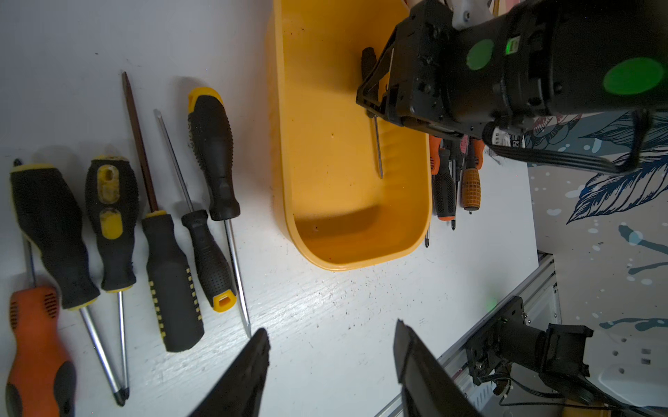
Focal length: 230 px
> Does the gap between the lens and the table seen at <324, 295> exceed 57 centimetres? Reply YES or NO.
NO
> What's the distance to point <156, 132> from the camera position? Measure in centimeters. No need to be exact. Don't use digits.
eighteen centimetres
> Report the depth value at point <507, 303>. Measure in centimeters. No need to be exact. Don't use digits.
forty-six centimetres
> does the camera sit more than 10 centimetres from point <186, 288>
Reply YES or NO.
YES
